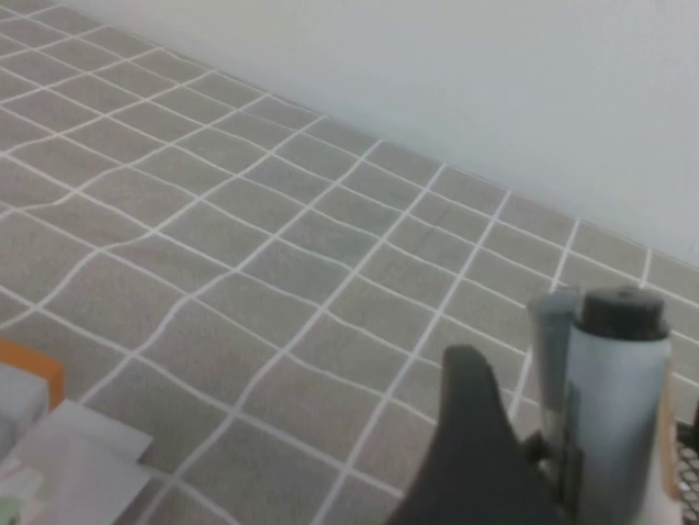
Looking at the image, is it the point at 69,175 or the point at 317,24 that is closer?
the point at 69,175

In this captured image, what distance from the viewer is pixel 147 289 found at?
0.288 m

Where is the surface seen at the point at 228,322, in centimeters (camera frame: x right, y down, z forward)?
(-5.2, 2.6, 28.5)

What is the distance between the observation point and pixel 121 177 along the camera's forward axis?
350mm

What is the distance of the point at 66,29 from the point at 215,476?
15.04 inches

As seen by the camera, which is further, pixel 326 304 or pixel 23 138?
pixel 23 138

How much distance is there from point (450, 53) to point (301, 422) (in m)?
0.277

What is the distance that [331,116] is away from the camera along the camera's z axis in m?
0.482

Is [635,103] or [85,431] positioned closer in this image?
[85,431]

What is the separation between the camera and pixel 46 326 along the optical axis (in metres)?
0.258

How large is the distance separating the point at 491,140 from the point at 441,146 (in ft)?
0.113

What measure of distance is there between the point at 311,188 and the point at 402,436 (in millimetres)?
179

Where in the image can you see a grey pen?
(613, 416)

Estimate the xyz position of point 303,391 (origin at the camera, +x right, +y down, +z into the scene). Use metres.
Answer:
(-0.019, 0.052, 0.266)

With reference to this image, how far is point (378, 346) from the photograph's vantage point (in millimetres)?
298

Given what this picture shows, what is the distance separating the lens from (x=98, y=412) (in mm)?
236

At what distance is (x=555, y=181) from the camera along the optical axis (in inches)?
17.70

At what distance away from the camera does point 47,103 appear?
1.285ft
